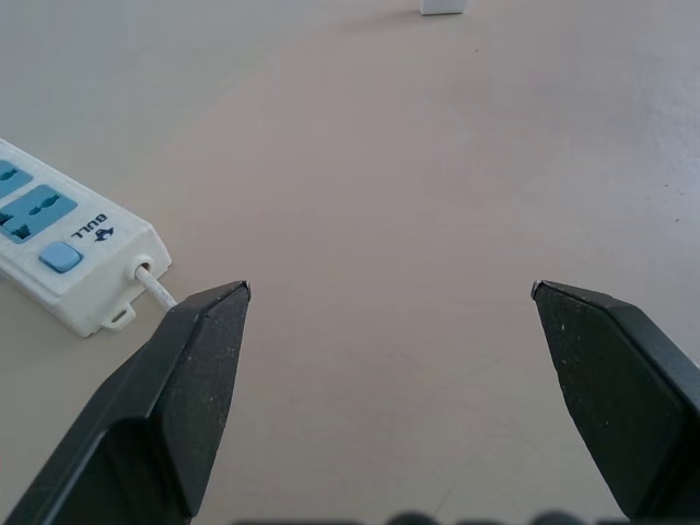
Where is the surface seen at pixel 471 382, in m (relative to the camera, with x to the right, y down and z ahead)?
(0.054, 0.052, 0.189)

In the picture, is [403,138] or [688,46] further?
[688,46]

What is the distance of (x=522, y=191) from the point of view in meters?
0.273

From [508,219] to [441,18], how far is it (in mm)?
287

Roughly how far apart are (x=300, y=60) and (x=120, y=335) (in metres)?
0.290

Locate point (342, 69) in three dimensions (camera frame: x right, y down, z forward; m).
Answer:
(-0.006, -0.172, 0.377)

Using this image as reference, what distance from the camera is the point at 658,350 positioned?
67mm

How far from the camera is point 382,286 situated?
8.93 inches

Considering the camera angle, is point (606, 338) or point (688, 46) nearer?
point (606, 338)

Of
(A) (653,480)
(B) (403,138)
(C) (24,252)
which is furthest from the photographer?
(B) (403,138)

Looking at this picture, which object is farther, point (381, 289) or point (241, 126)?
point (241, 126)

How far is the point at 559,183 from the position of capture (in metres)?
0.279

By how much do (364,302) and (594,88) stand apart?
287 millimetres

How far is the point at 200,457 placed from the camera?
2.79 inches

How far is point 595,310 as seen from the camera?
7.8cm

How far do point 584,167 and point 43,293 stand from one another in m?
0.317

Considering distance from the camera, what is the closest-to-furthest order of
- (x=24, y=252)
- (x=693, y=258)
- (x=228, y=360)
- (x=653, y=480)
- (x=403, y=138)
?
1. (x=653, y=480)
2. (x=228, y=360)
3. (x=24, y=252)
4. (x=693, y=258)
5. (x=403, y=138)

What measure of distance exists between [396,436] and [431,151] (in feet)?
0.653

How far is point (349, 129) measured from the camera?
0.321 meters

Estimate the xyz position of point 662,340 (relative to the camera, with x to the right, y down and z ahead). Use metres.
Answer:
(0.050, 0.012, 0.068)

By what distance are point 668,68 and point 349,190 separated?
0.317m

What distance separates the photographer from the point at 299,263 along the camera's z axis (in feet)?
0.784

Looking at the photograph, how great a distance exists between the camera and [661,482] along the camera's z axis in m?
0.063
